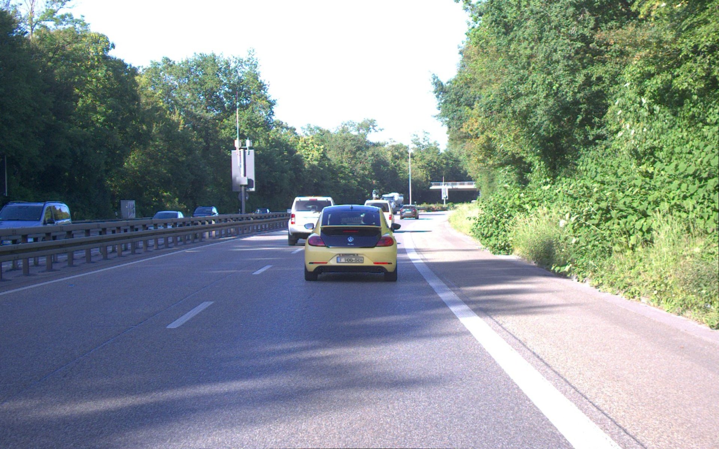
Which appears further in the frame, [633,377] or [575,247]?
[575,247]

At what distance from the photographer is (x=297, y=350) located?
13.1 m

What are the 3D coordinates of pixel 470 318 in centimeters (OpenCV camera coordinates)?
(146, 127, 1656)

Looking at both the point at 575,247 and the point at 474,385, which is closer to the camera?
the point at 474,385

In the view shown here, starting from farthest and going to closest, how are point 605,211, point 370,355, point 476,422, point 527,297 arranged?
1. point 605,211
2. point 527,297
3. point 370,355
4. point 476,422

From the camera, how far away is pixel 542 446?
8.09 meters

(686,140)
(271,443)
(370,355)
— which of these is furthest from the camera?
(686,140)

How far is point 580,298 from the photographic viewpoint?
20.1m

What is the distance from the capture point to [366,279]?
24828 millimetres

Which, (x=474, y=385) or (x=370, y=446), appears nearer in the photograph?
(x=370, y=446)

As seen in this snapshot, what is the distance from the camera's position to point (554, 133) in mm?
54478

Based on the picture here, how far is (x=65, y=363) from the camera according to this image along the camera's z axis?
467 inches

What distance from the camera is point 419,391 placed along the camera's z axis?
10412 mm

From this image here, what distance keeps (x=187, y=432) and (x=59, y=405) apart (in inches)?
60.5

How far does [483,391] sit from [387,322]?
5.75 m

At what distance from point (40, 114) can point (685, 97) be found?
4512cm

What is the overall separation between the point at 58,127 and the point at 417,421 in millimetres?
72524

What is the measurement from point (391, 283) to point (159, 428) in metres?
15.0

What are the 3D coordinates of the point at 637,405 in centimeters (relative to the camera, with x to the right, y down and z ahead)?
(215, 141, 983)

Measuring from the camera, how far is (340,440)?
8191 millimetres

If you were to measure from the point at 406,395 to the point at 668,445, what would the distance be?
2583 millimetres

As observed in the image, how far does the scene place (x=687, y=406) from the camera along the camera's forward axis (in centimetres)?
972

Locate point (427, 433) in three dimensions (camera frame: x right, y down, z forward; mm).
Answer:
(466, 1399, 8441)
